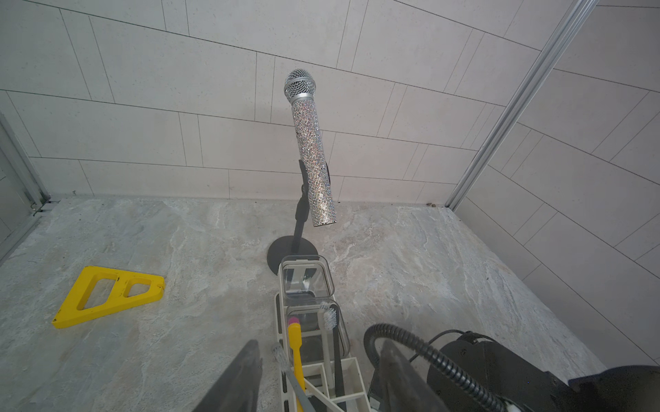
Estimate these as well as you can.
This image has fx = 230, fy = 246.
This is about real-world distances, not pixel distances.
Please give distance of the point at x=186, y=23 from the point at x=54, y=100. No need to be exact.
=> ~28 centimetres
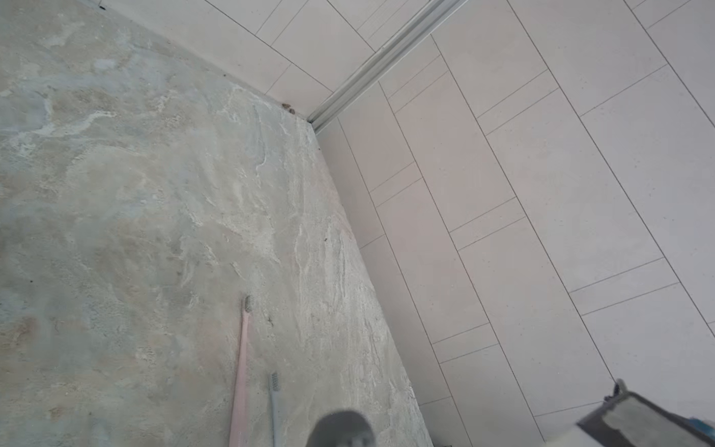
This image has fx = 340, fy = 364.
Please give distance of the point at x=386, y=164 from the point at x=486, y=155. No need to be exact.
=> ~20 centimetres
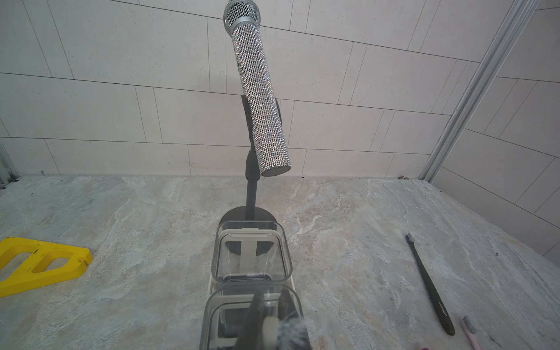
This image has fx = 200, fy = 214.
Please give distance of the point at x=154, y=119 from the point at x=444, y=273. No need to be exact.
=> ~65 centimetres
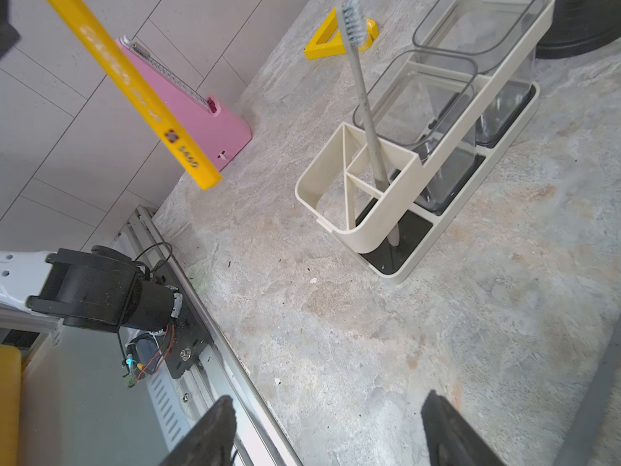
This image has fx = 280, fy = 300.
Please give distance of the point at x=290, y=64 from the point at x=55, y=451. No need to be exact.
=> ~76 centimetres
